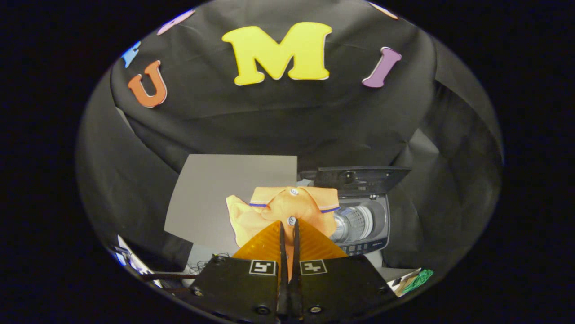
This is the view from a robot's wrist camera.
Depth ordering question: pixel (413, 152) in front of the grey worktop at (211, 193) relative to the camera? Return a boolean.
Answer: False
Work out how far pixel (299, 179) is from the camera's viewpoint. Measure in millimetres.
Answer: 1336 mm.
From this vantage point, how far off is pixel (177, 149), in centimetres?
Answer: 79 cm.
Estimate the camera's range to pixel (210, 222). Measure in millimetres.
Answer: 300 mm.
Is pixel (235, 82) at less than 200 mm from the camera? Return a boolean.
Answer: False
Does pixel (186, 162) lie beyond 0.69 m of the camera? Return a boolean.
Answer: False
